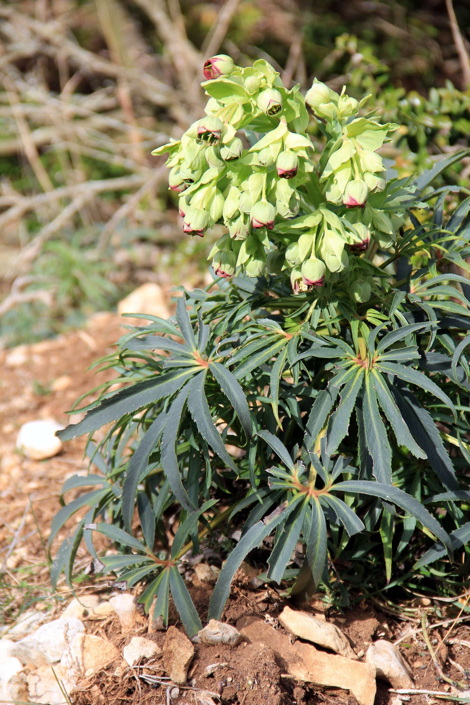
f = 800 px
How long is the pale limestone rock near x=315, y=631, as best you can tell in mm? 74 millimeters
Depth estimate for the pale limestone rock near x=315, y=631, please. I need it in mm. 674 millimeters
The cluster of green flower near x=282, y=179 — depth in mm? 622 millimeters
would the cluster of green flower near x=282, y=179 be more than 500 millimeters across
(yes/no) no
